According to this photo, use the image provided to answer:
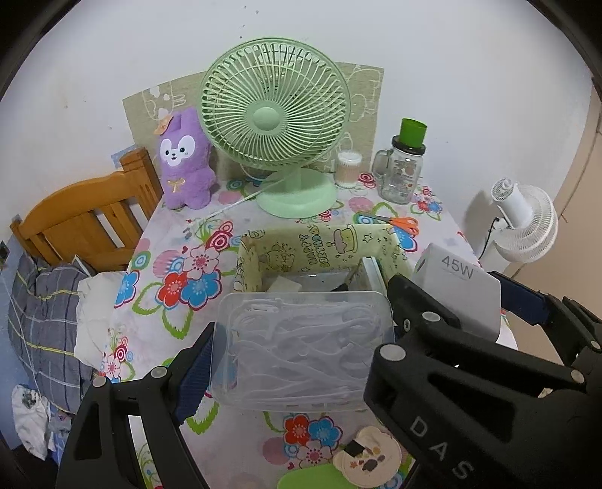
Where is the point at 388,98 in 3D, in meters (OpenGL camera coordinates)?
(0.197, 0.381, -0.408)

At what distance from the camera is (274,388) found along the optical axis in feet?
0.32

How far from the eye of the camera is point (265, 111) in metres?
0.24

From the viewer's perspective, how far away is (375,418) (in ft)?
0.74

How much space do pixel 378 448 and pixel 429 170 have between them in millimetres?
678

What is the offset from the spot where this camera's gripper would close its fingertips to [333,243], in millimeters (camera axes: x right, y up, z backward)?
(39, 61, -170)

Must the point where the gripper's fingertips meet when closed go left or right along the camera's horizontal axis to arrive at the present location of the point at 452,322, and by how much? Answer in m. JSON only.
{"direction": "right", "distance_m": 0.057}

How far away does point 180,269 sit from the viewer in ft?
1.20

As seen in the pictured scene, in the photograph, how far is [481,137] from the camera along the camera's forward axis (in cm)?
46.2

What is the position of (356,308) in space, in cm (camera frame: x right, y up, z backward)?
(2.7, -2.3, -11.5)

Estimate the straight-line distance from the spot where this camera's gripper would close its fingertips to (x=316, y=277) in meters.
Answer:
0.21

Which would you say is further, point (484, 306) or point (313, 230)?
point (313, 230)

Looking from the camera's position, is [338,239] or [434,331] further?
[338,239]

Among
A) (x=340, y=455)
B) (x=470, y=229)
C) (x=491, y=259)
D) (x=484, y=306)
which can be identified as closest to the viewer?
(x=484, y=306)

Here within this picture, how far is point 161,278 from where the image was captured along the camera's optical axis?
35.4cm

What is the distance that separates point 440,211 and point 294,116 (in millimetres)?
407

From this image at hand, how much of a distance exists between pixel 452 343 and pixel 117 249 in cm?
93.3

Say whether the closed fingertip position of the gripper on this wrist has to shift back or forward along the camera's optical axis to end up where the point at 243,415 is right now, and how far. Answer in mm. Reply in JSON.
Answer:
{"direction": "forward", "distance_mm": 99}

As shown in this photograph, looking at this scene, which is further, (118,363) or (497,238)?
(497,238)

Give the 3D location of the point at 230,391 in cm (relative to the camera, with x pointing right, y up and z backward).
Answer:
(-3.6, -6.3, -9.8)

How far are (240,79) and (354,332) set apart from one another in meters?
0.29

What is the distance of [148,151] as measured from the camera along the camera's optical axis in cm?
43.3

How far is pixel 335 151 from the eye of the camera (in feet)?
1.69

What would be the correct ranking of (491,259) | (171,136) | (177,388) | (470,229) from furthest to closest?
(491,259) > (470,229) > (171,136) > (177,388)

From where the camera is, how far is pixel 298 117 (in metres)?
0.25

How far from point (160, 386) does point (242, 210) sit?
17.15 inches

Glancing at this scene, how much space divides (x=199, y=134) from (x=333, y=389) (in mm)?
488
